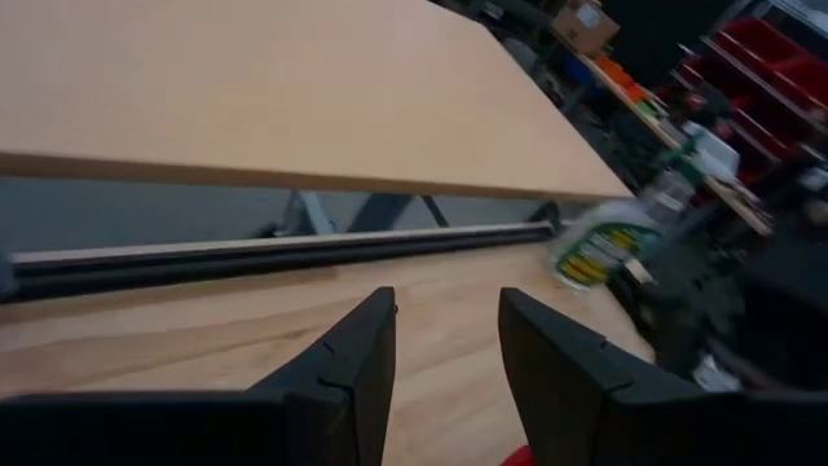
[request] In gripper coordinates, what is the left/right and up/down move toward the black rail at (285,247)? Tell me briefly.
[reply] You'd move 138 millimetres left and 92 millimetres down.
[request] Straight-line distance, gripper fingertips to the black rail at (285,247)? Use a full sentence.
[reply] The distance from the fingertips to the black rail at (285,247) is 324 millimetres.
